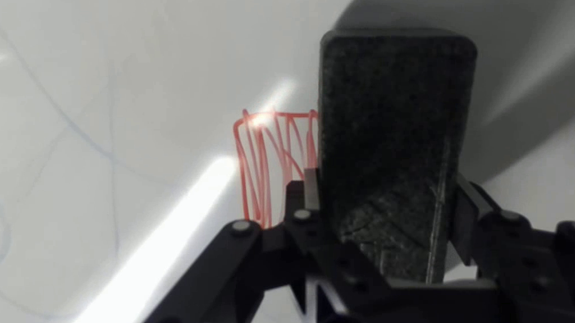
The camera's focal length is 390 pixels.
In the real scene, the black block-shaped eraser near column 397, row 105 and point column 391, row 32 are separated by 1.1 inches, point to point.
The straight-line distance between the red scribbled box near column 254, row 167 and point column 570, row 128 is 5.4 inches.
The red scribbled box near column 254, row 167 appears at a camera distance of 7.4 inches.
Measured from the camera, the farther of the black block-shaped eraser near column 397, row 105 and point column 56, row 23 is point column 56, row 23.
